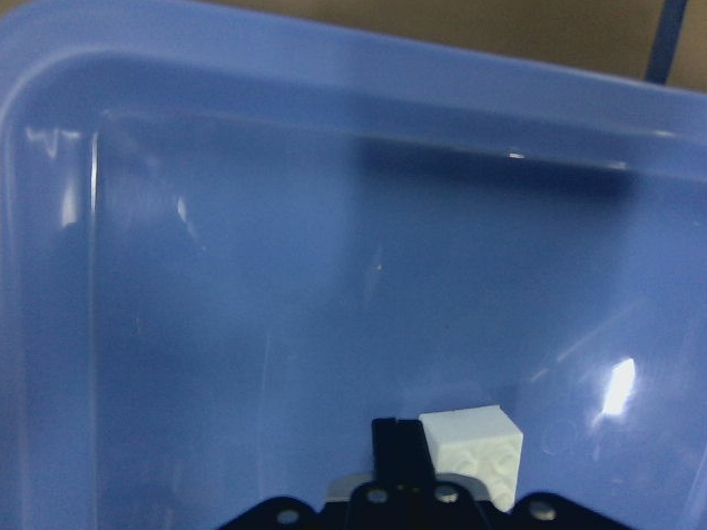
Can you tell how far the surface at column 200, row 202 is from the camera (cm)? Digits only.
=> 15.4
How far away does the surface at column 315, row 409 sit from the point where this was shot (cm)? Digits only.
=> 18.2
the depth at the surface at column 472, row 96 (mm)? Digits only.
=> 134
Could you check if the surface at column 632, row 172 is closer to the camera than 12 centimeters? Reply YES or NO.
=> NO
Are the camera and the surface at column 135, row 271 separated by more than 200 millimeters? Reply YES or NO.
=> NO
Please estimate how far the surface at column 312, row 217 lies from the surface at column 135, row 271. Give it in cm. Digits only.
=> 5.6
